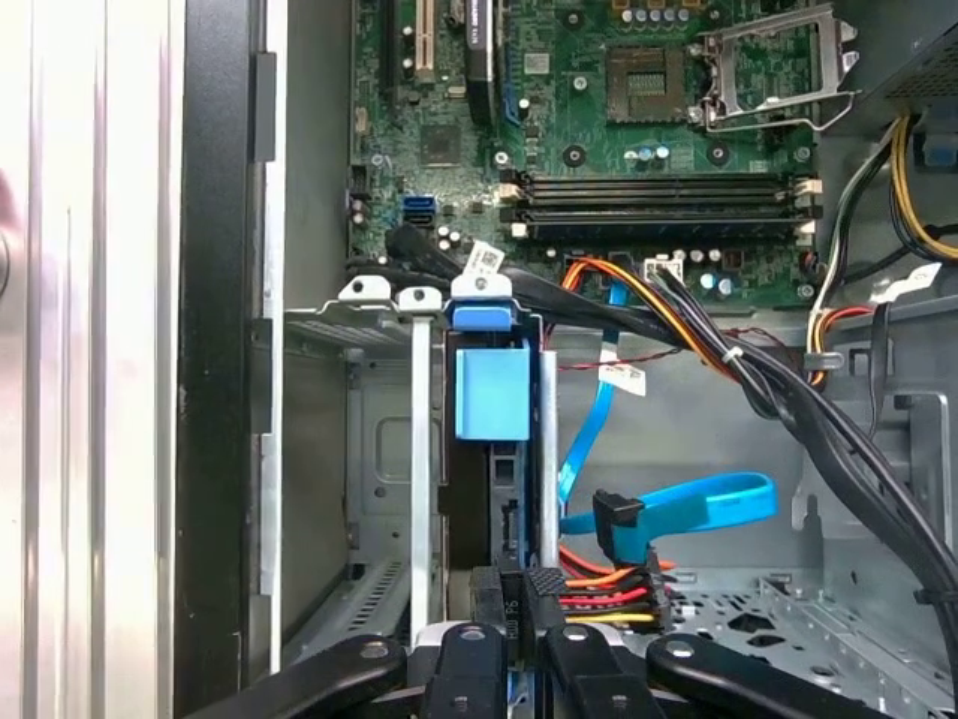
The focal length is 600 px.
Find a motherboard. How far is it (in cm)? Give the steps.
Pixel: (533, 128)
Endpoints: (352, 156), (815, 156)
Apparent span = 815 − 352 = 463 px
Physical span ≈ 24.3 cm
Depth = focal length × physical span / apparent span = 600 × 24.3 / 463 = 31.5 cm
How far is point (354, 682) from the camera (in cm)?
9.7
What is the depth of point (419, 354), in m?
0.176
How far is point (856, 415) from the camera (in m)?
0.250
